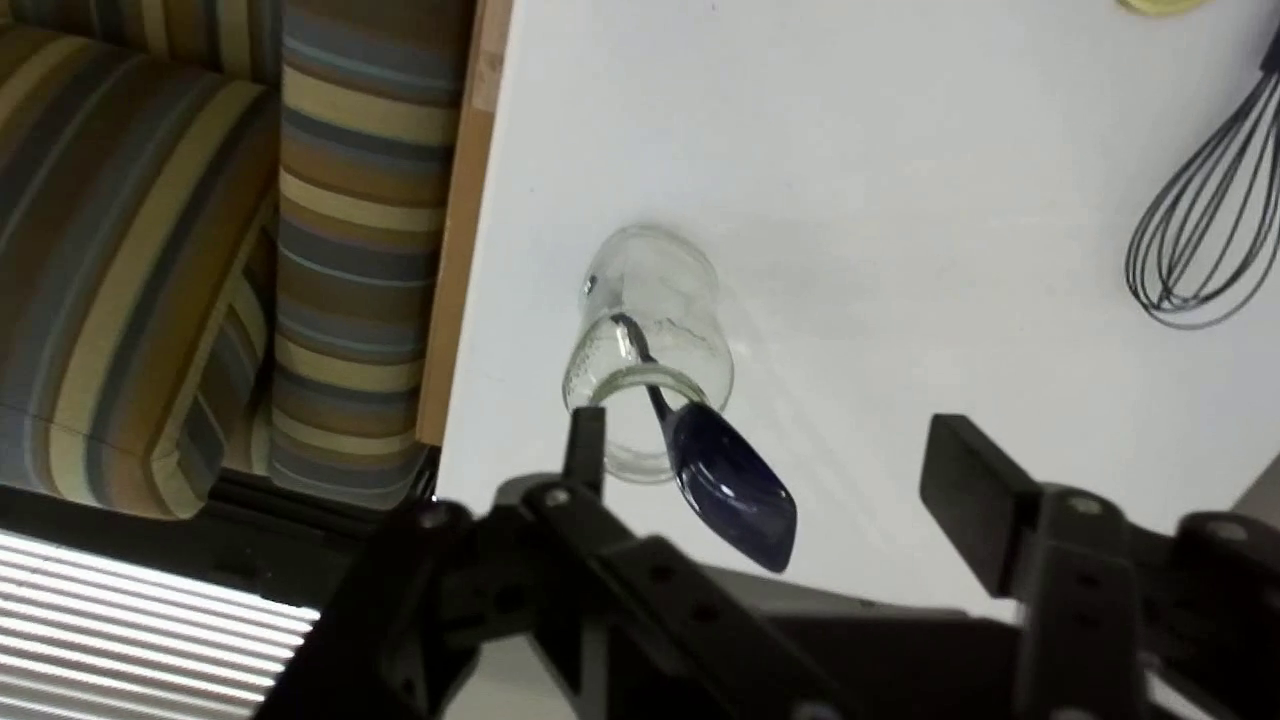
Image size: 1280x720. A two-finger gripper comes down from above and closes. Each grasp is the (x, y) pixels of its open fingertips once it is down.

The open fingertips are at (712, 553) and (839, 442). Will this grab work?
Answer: Yes

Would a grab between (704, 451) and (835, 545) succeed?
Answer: No

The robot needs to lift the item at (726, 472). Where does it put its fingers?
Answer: [[631, 476], [832, 483]]

